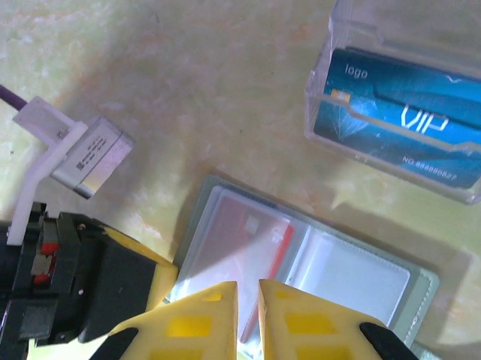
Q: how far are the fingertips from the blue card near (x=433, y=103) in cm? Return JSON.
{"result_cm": 12.5}
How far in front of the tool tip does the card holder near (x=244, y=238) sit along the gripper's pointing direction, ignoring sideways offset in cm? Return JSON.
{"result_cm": 9.4}
